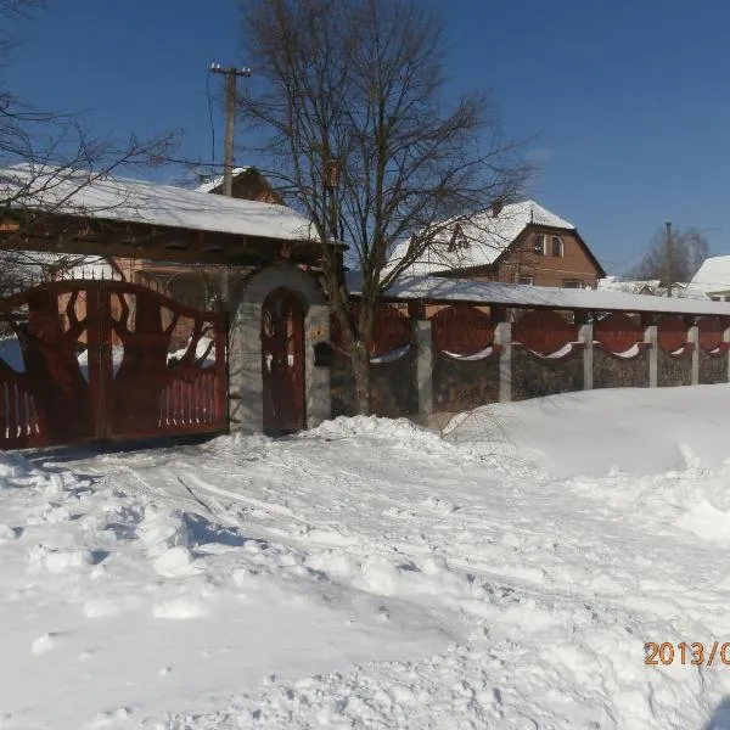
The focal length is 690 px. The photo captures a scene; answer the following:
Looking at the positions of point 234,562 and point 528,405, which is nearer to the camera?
point 234,562

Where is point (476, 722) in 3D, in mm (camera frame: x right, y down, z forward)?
(432, 1385, 2674)

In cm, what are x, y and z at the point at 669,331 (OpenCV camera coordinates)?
(805, -88, 1820)

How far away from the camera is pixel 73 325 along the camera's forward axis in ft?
27.8

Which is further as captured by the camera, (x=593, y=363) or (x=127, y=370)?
(x=593, y=363)

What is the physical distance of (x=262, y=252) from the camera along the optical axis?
9.80m

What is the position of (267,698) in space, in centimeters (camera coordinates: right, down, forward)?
(-39, 132, 273)

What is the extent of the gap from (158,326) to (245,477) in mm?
2984

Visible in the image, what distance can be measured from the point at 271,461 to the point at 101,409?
7.74 ft

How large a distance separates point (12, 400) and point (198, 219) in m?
3.16

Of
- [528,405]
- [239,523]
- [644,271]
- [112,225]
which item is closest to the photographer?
[239,523]

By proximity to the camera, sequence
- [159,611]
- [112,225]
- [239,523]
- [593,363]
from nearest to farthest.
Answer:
[159,611], [239,523], [112,225], [593,363]

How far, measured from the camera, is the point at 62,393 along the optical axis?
8375 millimetres

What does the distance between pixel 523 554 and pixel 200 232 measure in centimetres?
605

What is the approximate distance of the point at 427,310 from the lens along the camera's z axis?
49.0ft

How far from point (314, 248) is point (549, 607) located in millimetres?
7610

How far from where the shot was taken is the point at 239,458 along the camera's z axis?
8125mm

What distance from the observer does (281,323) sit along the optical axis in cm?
1060

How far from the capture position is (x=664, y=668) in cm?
305

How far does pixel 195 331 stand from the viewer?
939cm

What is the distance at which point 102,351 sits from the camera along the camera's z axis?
855 centimetres

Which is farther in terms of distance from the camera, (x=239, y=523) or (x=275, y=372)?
(x=275, y=372)

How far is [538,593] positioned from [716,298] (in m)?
49.8
